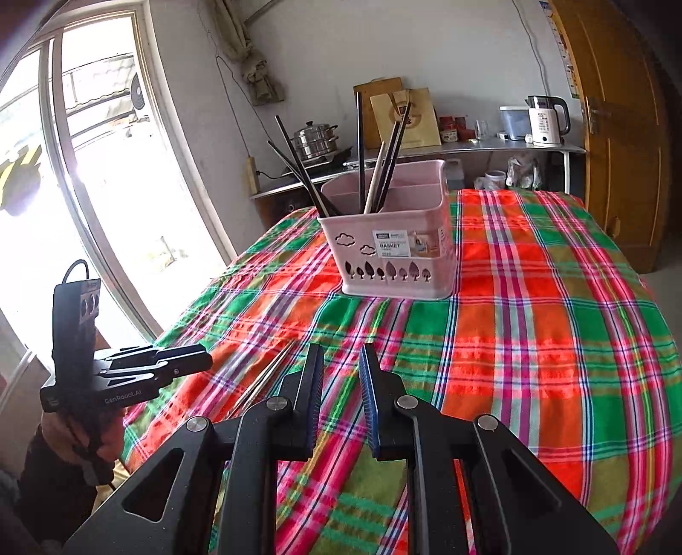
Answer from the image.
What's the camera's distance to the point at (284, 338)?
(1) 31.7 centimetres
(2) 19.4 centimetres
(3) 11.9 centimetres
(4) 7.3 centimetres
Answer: 1
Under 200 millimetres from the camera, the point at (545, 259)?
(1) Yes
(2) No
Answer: 2
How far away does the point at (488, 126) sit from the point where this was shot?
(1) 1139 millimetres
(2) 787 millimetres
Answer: 1
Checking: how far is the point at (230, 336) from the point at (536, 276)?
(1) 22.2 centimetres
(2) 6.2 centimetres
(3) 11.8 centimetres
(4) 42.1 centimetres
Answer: 4
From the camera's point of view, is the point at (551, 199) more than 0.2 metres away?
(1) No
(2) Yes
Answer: 2
